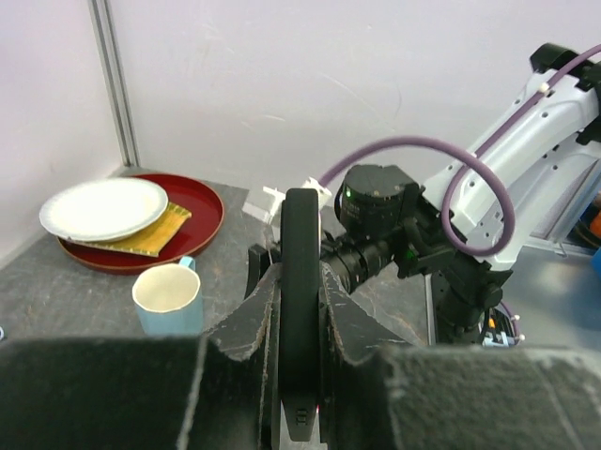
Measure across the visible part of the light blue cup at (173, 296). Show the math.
Physical span: about 7.9 cm
Edge pixels: (134, 301), (201, 294)
Apparent span = sqrt((201 - 134)^2 + (301 - 294)^2) = 67 px
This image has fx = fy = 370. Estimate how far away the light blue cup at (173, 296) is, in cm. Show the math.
Depth = focal length * physical span / apparent span = 370 * 7.9 / 67 = 43.6 cm
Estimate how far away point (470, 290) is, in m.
0.518
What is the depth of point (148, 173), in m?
0.822
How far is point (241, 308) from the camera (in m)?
0.098
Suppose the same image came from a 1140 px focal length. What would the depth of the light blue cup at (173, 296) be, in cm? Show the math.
Depth = focal length * physical span / apparent span = 1140 * 7.9 / 67 = 134.4 cm
